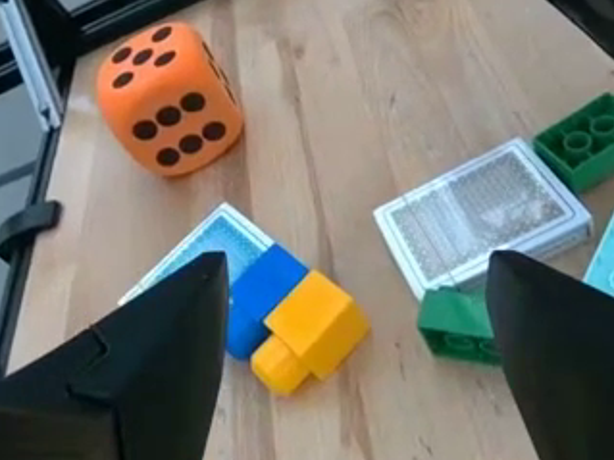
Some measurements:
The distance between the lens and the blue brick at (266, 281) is 326 millimetres.
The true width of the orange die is 82 millimetres.
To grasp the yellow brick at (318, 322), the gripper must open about 42 millimetres.
